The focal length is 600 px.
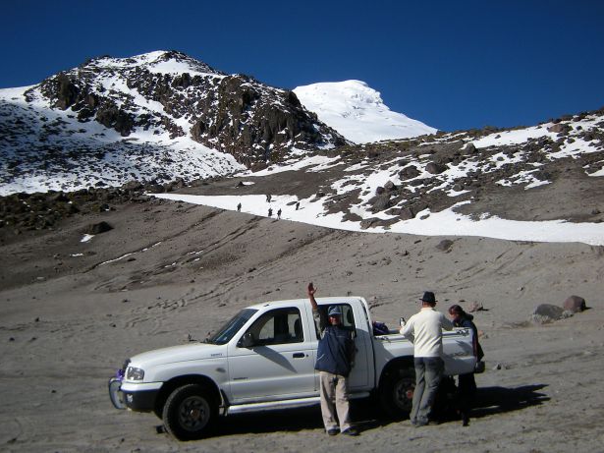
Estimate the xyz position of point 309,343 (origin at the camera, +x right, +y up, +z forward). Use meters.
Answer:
(0.10, -1.55, 7.92)

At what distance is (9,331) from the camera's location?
19.1 meters

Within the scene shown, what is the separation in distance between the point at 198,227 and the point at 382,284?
680 inches

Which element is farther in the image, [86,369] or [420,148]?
[420,148]

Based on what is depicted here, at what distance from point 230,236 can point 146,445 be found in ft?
87.6

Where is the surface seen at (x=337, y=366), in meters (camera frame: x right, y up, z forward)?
(0.44, -1.72, 7.36)

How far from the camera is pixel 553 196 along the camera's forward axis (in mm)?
28716

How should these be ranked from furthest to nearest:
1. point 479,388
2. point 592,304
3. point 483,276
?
1. point 483,276
2. point 592,304
3. point 479,388

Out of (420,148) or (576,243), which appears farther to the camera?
(420,148)

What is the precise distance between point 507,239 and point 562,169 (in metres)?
10.6

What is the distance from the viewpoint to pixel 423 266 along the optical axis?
23.7m

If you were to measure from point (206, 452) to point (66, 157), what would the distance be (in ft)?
246

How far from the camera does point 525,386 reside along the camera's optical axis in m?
9.46

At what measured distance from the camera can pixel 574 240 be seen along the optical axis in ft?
74.7

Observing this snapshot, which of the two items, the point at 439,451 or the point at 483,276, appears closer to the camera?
the point at 439,451

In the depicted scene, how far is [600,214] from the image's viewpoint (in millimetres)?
24937

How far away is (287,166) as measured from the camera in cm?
5374

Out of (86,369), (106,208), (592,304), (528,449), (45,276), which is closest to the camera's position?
(528,449)

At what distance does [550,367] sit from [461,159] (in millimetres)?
30129

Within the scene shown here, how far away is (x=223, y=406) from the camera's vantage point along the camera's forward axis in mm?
7676

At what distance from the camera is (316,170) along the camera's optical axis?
49.0 m

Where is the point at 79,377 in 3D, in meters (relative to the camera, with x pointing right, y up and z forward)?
(-4.54, -3.08, 12.10)

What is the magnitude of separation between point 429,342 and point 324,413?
1594 mm
